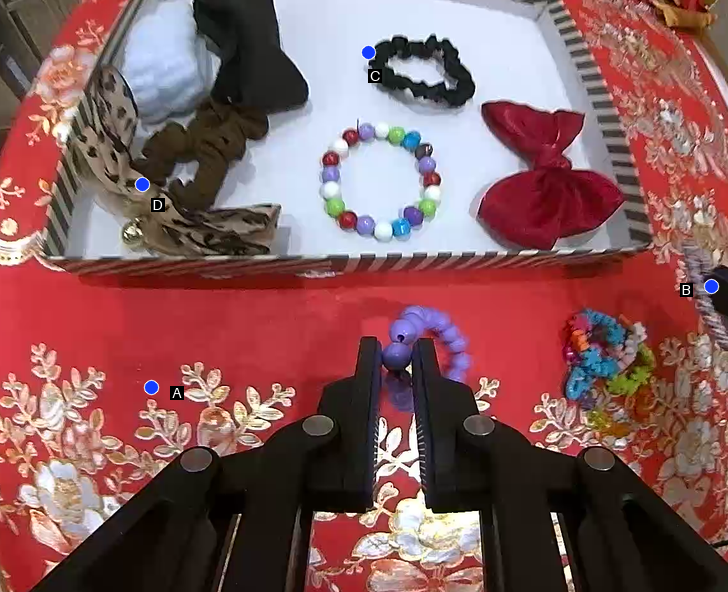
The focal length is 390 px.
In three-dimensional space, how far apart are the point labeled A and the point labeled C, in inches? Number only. 9.4
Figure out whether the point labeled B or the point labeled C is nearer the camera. point labeled B
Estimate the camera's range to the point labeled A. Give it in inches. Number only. 6.9
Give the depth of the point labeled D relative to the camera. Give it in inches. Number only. 6.7
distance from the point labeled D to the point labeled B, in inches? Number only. 11.7
